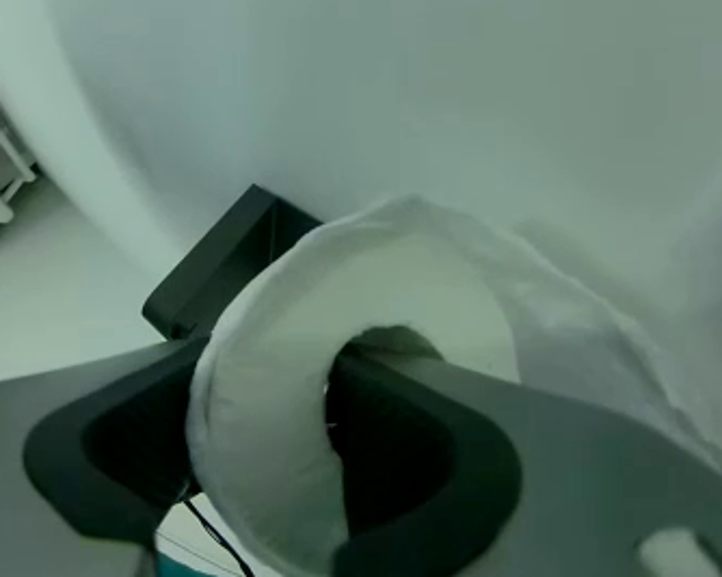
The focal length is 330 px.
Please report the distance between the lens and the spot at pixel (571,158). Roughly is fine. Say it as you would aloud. one hundred one millimetres
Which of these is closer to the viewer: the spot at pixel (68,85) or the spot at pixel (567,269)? the spot at pixel (567,269)
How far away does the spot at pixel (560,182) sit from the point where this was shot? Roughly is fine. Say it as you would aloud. one hundred ten millimetres
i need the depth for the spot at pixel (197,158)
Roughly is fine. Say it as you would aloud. two hundred nine millimetres
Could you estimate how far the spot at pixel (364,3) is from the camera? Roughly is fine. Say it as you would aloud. eighty millimetres
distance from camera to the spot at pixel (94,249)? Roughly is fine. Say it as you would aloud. one thousand seventy-six millimetres
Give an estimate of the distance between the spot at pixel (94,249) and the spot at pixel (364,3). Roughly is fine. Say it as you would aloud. one thousand four hundred seventy-seven millimetres
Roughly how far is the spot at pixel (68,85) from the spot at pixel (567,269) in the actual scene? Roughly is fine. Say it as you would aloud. four hundred sixty-one millimetres
